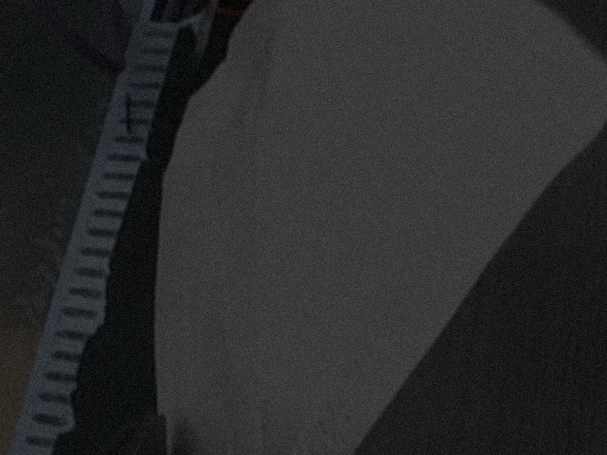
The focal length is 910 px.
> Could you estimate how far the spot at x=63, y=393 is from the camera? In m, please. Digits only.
0.422
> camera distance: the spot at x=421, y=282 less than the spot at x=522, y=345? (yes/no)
yes
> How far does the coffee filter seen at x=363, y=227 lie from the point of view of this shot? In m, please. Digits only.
0.115
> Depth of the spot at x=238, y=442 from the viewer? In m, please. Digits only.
0.123
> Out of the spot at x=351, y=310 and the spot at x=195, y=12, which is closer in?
spot at x=351, y=310
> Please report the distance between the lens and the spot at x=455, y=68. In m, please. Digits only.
0.115
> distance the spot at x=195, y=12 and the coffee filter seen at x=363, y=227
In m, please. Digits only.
0.417
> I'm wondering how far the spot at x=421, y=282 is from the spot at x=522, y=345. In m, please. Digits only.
0.309
